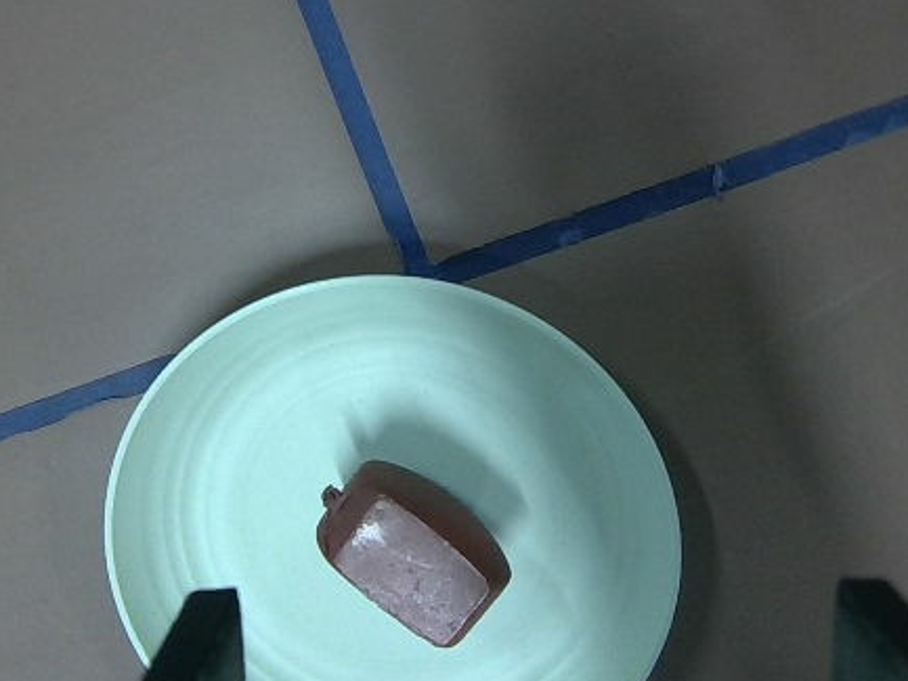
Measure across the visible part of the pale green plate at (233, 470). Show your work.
Physical span ≈ 19.7 cm
Opposite edges: (105, 518), (678, 518)
Span in pixels = 678 − 105 = 573 px
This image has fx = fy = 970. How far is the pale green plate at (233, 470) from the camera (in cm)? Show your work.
Distance from the camera = focal length × physical span / span in pixels = 970 × 19.7 / 573 = 33.3 cm
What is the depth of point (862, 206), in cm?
32.5
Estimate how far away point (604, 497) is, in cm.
34.1
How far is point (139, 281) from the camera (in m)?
0.349
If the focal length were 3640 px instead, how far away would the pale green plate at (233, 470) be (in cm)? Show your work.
Distance from the camera = focal length × physical span / span in pixels = 3640 × 19.7 / 573 = 125.1 cm
